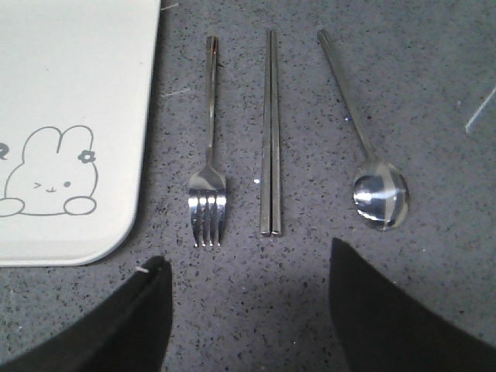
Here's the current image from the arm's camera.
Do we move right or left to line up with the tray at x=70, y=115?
left
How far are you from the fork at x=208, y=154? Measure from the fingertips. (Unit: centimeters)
~15.8 centimeters
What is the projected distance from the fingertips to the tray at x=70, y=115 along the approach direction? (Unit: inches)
~7.2 inches
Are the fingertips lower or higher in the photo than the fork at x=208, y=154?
lower
